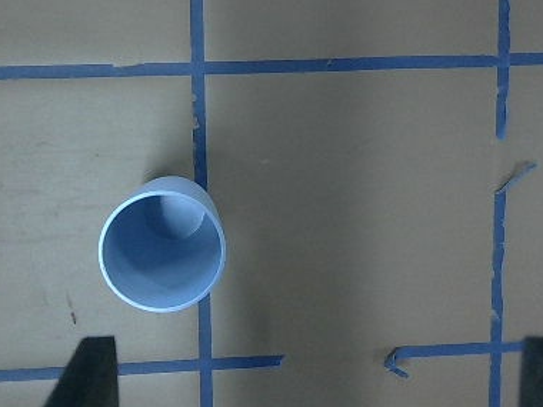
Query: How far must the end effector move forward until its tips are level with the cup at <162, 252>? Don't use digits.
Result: thirty-three centimetres
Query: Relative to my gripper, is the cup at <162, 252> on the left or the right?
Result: left
